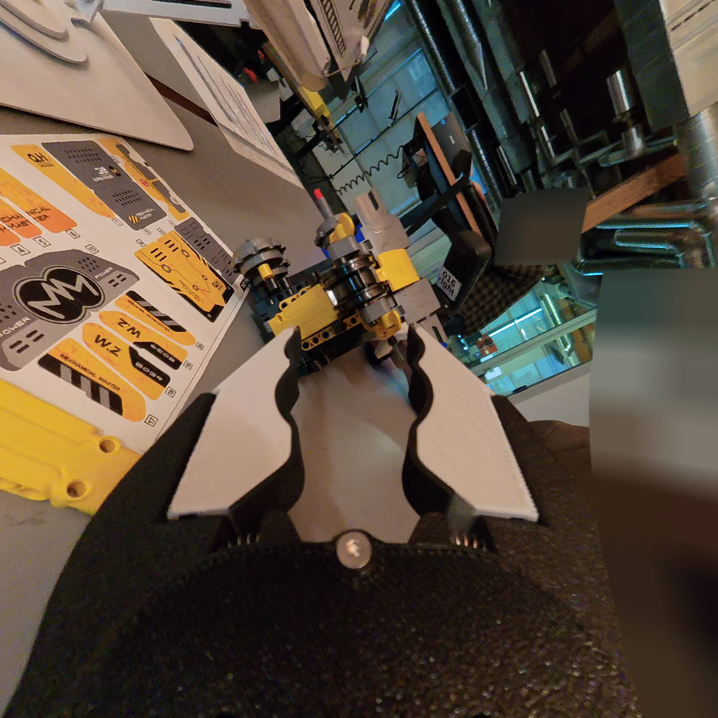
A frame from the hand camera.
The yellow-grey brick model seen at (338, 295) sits 0.175 m from the camera.
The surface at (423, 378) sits 0.100 m from the camera.
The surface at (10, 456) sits 0.085 m from the camera.
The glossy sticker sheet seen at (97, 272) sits 0.143 m from the camera.
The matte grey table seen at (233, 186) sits 0.328 m from the camera.
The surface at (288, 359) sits 0.108 m from the camera.
